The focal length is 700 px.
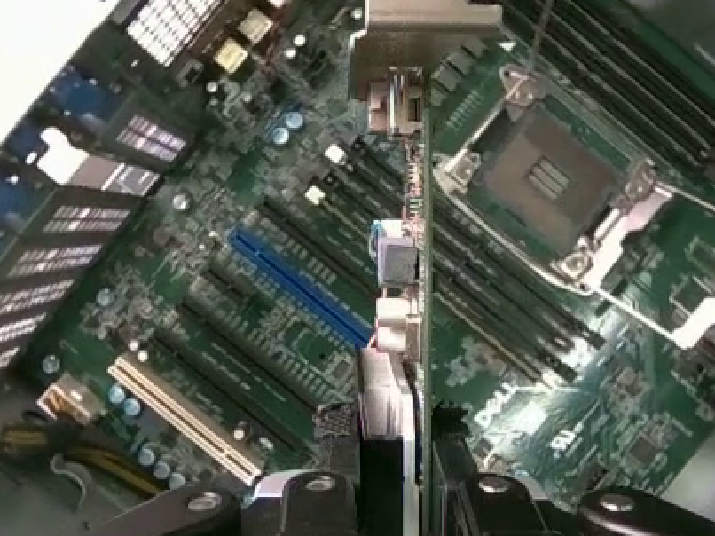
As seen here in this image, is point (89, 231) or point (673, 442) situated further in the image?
point (673, 442)

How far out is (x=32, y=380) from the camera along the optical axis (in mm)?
337

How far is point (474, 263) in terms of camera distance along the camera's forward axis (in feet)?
1.104

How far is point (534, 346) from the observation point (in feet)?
1.111

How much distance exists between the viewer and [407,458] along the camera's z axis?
0.450ft

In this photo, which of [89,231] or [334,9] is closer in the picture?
[89,231]

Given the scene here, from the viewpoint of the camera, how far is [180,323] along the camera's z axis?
1.102ft

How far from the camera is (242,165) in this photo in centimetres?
33.3

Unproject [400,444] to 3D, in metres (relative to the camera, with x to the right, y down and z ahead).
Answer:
(0.008, 0.034, 0.139)

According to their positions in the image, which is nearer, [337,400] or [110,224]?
[110,224]

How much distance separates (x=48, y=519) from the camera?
0.891ft

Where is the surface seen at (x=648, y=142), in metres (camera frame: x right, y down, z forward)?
(0.141, -0.061, 0.335)

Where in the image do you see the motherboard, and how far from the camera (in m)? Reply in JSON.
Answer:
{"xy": [233, 187], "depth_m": 0.334}

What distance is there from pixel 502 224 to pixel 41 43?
22.2 centimetres

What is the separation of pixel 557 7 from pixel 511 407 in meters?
0.194

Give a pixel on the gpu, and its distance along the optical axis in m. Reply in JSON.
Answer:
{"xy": [389, 382], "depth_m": 0.152}

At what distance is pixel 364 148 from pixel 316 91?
0.037m

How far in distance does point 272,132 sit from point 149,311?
4.09 inches

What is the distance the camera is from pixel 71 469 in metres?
0.299
